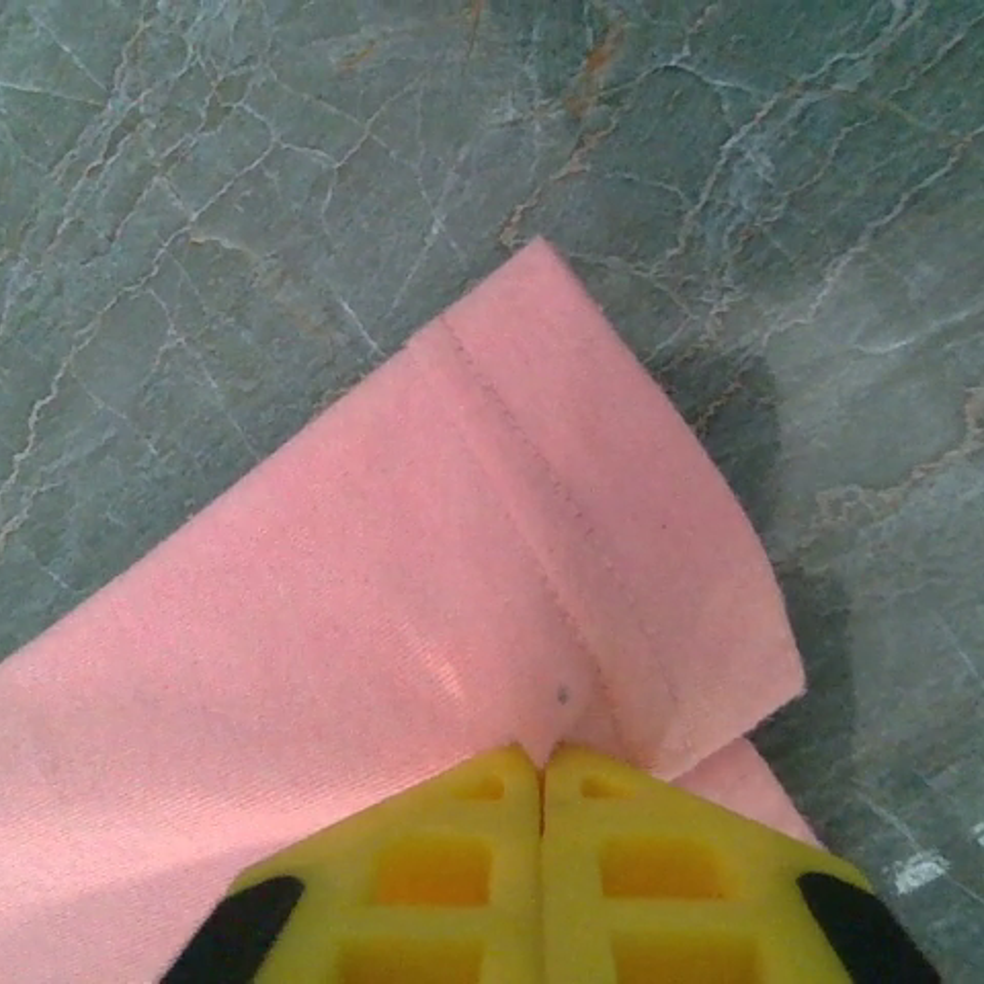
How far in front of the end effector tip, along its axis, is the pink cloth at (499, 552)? 0.9 inches
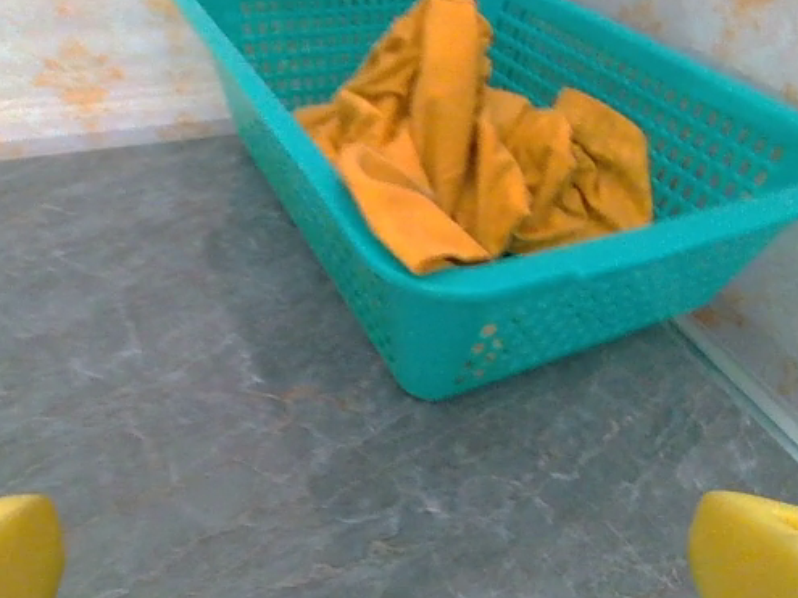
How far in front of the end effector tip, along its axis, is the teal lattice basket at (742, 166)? 10.2 inches
